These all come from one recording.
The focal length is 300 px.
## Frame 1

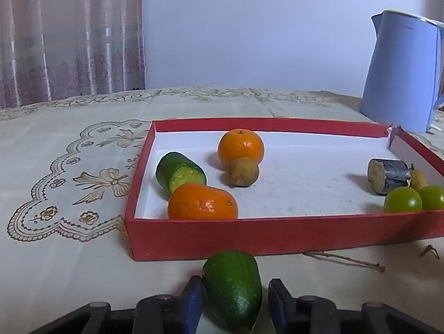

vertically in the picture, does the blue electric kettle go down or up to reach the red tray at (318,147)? down
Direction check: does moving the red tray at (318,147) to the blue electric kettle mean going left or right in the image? right
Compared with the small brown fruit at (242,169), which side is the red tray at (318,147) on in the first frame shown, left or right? right
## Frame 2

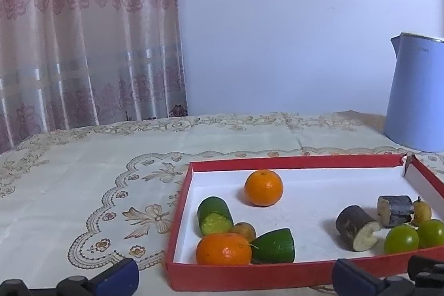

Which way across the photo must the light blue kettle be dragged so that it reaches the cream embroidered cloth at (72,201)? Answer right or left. left
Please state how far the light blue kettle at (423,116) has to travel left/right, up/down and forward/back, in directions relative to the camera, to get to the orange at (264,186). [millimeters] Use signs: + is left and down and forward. [328, 137, -153]
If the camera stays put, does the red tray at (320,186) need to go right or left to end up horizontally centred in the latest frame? left
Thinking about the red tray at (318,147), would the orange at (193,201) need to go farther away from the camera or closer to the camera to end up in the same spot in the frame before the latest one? farther
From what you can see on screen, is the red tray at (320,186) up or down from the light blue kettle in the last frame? down
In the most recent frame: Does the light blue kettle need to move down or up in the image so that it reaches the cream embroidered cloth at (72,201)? down
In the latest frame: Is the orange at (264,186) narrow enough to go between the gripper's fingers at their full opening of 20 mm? no
